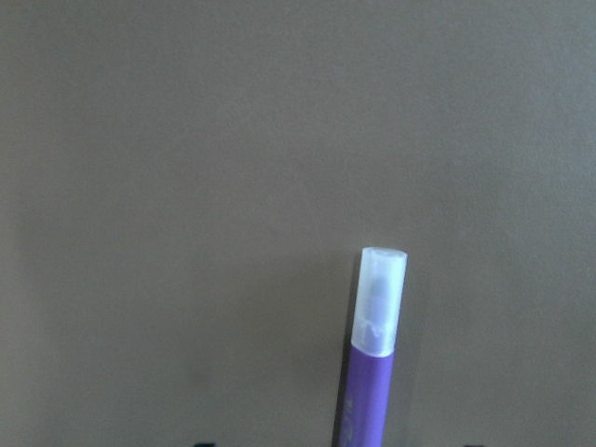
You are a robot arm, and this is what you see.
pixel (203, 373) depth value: 16.1 centimeters
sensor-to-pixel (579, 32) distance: 14.7 centimeters
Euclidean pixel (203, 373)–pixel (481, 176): 12.5 centimeters
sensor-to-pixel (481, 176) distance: 15.4 centimeters
